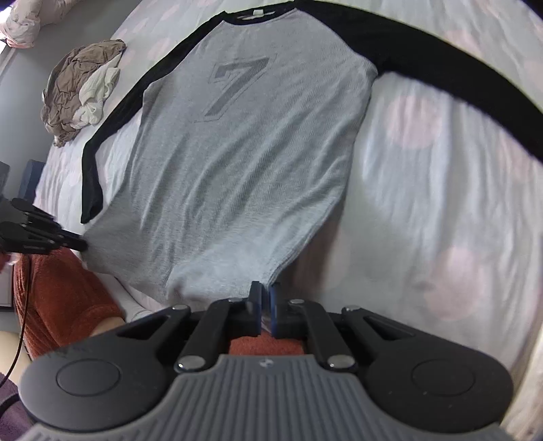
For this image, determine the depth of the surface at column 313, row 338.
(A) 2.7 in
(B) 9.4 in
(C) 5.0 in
(A) 2.7 in
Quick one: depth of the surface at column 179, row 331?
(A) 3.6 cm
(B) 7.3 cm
(B) 7.3 cm
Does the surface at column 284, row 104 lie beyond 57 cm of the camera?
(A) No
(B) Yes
(A) No
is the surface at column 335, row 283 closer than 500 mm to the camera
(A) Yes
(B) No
(A) Yes
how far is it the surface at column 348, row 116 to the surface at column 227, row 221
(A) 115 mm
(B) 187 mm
(B) 187 mm
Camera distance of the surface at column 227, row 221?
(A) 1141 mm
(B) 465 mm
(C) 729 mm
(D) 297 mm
(D) 297 mm
